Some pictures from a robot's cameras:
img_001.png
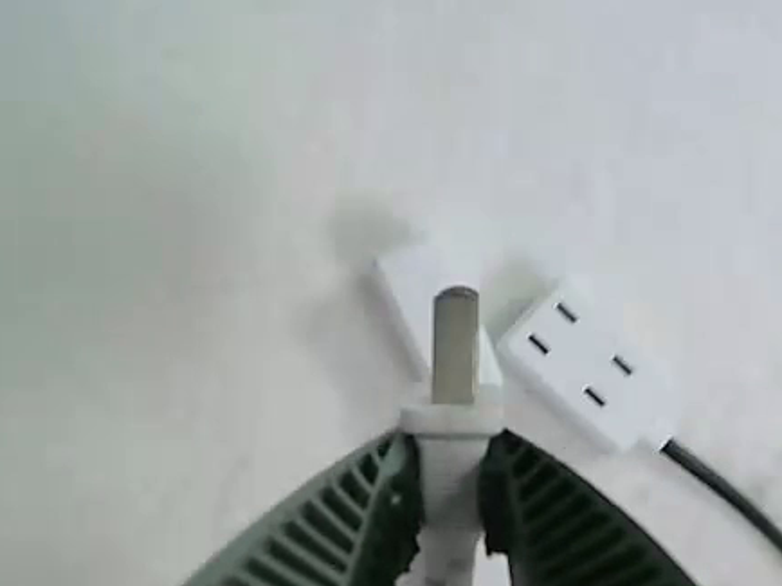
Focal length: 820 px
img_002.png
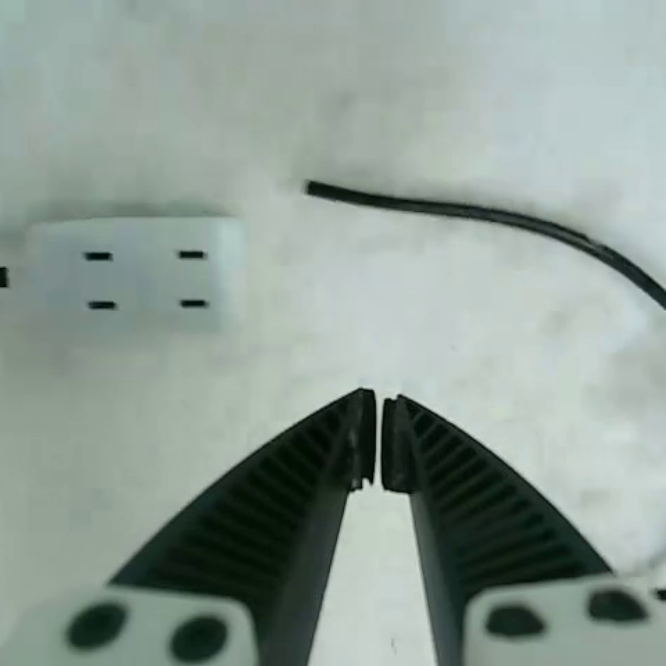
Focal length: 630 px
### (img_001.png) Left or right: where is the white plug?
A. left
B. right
B.

